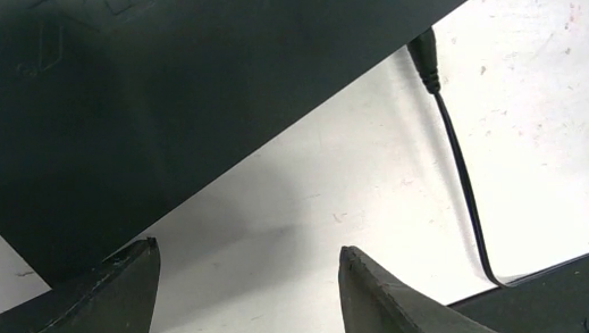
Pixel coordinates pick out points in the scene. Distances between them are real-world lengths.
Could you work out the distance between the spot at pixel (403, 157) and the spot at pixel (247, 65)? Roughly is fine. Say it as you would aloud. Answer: eighty-seven millimetres
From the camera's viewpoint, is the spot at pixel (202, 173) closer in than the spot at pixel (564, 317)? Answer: yes
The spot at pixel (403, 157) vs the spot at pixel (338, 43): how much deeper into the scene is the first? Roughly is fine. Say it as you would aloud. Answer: fifty-five millimetres
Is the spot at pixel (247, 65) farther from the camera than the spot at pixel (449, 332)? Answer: yes
